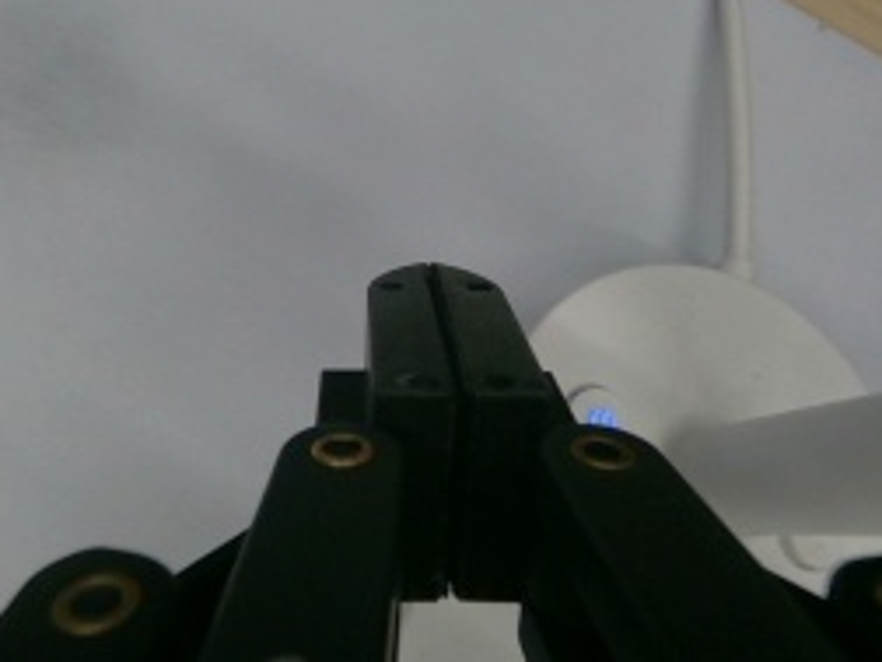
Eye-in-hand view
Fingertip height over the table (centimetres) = 8.1
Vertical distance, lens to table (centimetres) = 18.7
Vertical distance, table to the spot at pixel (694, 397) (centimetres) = 2.8
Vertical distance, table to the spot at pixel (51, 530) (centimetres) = 0.0
